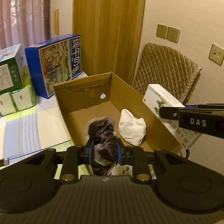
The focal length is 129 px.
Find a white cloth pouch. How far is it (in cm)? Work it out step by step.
Position in the image: (131, 129)
Endpoints: (119, 121), (145, 135)
Span in pixels = √((145 − 119)² + (135 − 121)²) = 30 px
Actual span ≈ 8.5 cm
Distance = focal length × actual span ÷ span in pixels = 129 × 8.5 ÷ 30 = 36.5 cm
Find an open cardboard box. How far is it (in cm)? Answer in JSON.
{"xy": [126, 89], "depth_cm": 39.9}
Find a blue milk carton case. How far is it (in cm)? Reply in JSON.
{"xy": [56, 64], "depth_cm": 49.1}
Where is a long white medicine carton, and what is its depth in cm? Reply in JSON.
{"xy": [161, 101], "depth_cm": 20.0}
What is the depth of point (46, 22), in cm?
102.9
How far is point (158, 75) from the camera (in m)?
0.743
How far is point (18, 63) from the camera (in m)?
0.382
